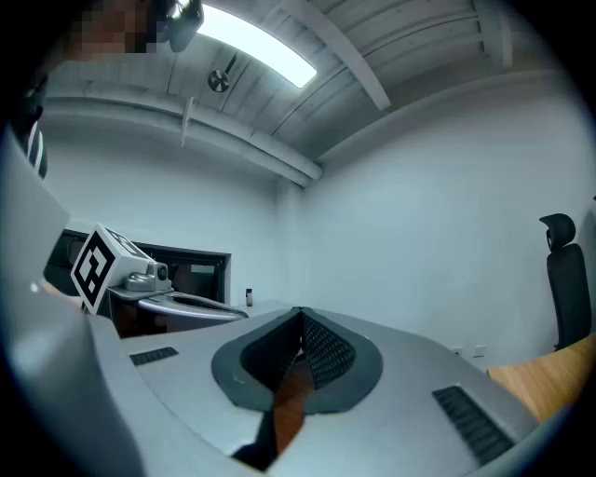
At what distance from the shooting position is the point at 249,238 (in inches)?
68.82

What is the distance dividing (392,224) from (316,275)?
993 mm

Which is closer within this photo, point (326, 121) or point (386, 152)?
point (386, 152)

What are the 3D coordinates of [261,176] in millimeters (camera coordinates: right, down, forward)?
(-634, -999, 2085)

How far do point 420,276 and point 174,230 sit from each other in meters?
2.263

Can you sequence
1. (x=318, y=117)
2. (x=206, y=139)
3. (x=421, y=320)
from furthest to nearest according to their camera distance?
1. (x=318, y=117)
2. (x=206, y=139)
3. (x=421, y=320)

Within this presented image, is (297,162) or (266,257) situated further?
(266,257)

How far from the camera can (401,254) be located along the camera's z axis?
101.7 cm

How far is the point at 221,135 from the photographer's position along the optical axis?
1.131 m

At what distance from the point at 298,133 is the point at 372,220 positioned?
5.072 ft

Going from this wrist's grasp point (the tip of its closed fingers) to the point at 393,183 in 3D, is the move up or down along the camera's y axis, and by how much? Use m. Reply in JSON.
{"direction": "up", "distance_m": 0.563}

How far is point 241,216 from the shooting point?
5.693 ft

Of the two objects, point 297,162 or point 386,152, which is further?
point 297,162

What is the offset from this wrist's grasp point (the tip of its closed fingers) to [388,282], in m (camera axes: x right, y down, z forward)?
(0.750, 0.315, 0.951)

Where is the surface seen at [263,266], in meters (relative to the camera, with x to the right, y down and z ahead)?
(-0.498, 0.360, 1.788)

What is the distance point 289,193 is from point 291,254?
0.867 m

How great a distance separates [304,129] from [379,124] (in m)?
0.969

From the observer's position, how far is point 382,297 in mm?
1076

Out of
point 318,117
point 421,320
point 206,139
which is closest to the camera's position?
point 421,320

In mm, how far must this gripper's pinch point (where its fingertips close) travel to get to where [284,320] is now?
19

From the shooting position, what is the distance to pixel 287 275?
1.687 metres

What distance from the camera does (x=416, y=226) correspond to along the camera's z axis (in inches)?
37.42

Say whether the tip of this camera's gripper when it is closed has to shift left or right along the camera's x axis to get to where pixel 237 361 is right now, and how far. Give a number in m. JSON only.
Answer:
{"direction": "left", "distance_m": 0.018}

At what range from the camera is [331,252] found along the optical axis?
5.018 feet

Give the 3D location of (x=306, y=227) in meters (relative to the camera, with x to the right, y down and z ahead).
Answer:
(0.076, -0.154, 1.865)

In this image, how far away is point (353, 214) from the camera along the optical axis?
1398 mm

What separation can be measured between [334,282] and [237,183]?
1.787m
